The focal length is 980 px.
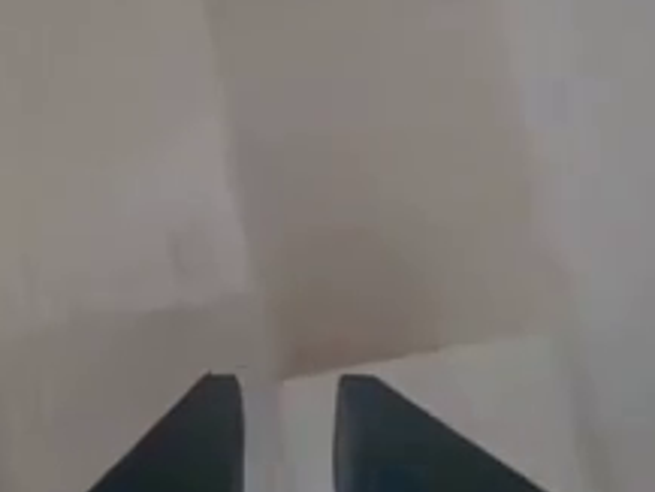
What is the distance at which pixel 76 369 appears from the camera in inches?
6.31

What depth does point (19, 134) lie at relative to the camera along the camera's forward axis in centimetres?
16.3

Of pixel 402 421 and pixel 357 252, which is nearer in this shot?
pixel 402 421

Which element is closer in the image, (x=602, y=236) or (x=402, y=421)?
(x=402, y=421)

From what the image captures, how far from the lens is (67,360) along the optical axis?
0.160m

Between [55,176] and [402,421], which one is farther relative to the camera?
[55,176]

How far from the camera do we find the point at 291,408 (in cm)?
16.1

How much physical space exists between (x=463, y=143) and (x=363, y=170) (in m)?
0.016

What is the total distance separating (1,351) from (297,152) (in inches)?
2.36

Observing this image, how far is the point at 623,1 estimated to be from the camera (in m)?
0.167

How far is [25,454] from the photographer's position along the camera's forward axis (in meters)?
0.159

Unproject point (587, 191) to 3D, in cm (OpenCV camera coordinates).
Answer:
(4.0, -0.9, 16.4)

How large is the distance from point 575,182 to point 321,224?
1.60 inches

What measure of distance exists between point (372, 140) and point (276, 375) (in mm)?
42

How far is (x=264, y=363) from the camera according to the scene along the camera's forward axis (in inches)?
6.34

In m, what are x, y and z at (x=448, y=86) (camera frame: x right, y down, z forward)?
(0.019, -0.026, 0.165)

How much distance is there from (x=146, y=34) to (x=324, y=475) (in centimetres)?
7.9

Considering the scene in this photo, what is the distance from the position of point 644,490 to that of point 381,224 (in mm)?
58

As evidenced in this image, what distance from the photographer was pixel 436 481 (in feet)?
0.267

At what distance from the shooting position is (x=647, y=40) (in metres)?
0.166

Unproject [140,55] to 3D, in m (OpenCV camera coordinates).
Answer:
(-0.032, -0.032, 0.164)
